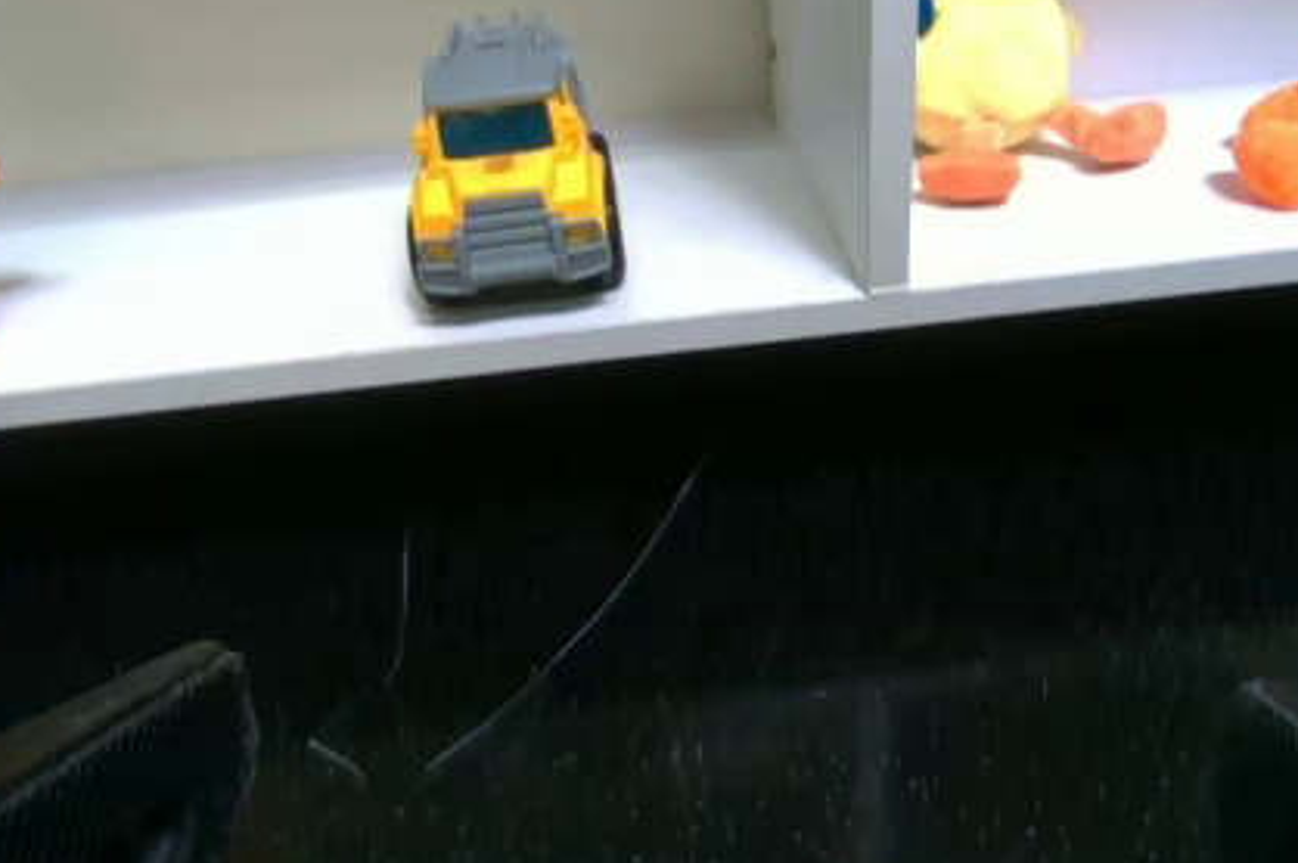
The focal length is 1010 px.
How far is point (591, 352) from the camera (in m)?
0.300
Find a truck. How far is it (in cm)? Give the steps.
Pixel: (510, 162)
Opposite edges: (418, 171), (603, 150)
Span in the image = sqrt((603 - 418)^2 + (171 - 150)^2) = 186 px
Actual span ≈ 5.4 cm
Depth = focal length * actual span / span in the image = 1010 * 5.4 / 186 = 29.3 cm
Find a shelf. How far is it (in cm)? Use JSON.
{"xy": [638, 293], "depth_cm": 31.0}
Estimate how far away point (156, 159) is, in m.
0.452
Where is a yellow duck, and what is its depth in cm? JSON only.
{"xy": [998, 13], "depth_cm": 34.0}
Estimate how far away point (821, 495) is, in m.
0.368
